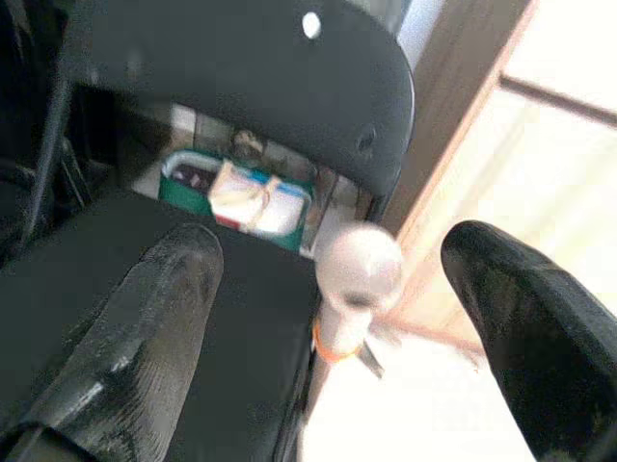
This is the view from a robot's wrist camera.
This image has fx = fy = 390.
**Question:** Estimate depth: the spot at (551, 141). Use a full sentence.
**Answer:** The camera is separated from the spot at (551, 141) by 24.9 inches.

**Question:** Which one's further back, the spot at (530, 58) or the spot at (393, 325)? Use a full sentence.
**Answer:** Checking the spot at (530, 58) against the spot at (393, 325), the farther from the camera turns out to be the spot at (393, 325).

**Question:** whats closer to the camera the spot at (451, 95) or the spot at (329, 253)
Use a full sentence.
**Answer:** Of the spot at (451, 95) and the spot at (329, 253), the camera is closer to the spot at (329, 253).

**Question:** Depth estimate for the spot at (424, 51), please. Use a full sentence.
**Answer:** Seen from the camera, the spot at (424, 51) lies at a depth of 38.1 inches.

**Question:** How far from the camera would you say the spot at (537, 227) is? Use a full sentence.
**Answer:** The estimated depth of the spot at (537, 227) from the camera is 29.5 inches.

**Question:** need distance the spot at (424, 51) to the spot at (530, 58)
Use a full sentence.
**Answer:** The vector from the spot at (424, 51) to the spot at (530, 58) has a length of 18.1 inches.

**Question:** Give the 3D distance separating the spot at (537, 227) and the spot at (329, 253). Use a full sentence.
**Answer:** The vector from the spot at (537, 227) to the spot at (329, 253) has a length of 30.1 inches.

